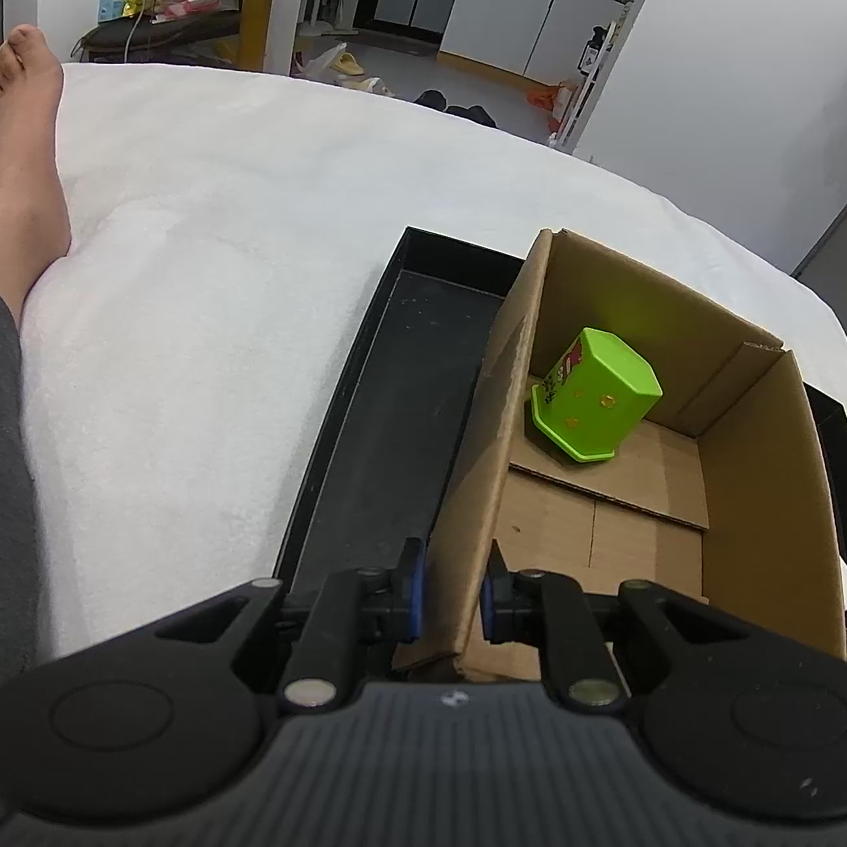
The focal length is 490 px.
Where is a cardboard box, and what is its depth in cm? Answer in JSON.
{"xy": [713, 501], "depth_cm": 24.7}
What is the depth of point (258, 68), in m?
0.899
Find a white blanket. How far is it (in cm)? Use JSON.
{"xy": [242, 210], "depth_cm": 32.9}
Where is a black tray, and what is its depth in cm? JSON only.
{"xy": [373, 489], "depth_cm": 22.8}
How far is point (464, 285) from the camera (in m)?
0.322
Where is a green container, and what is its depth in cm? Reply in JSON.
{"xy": [601, 389], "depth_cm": 21.8}
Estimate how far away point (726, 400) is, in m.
0.249
